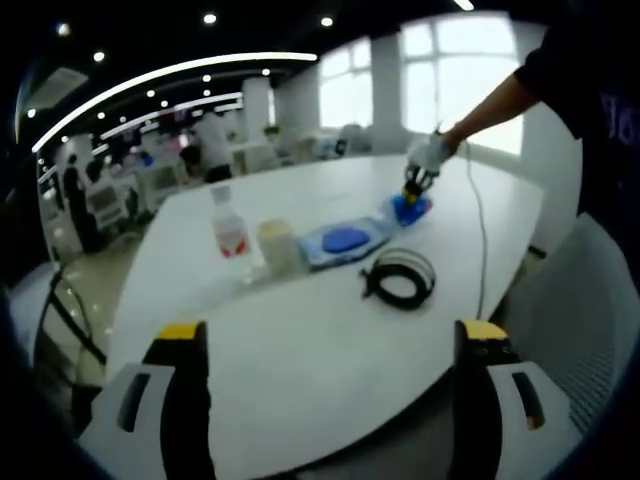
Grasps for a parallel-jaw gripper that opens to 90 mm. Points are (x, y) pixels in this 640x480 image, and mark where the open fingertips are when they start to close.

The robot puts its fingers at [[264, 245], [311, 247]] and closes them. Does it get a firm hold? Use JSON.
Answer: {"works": false, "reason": "finger_hits_object"}

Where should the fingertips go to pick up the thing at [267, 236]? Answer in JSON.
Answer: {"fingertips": [[254, 246], [298, 238]]}

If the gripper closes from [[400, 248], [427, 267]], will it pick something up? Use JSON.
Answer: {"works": false, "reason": "slips"}

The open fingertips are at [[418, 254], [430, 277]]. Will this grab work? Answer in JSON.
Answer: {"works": false, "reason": "off_balance"}

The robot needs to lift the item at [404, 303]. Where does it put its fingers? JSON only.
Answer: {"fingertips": [[401, 278], [440, 300]]}

